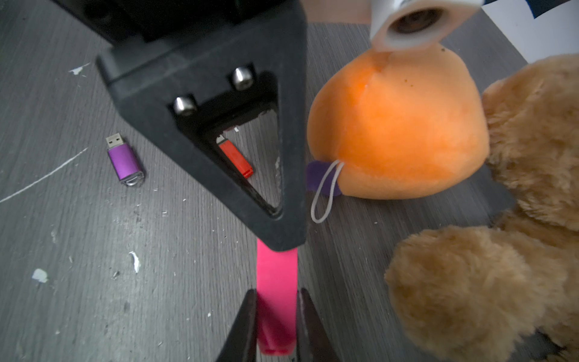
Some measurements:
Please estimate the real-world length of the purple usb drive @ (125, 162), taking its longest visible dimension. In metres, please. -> Approximately 0.050 m.
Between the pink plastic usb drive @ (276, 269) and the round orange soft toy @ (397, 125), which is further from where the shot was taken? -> The round orange soft toy.
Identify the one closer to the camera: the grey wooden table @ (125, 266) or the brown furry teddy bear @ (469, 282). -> The brown furry teddy bear.
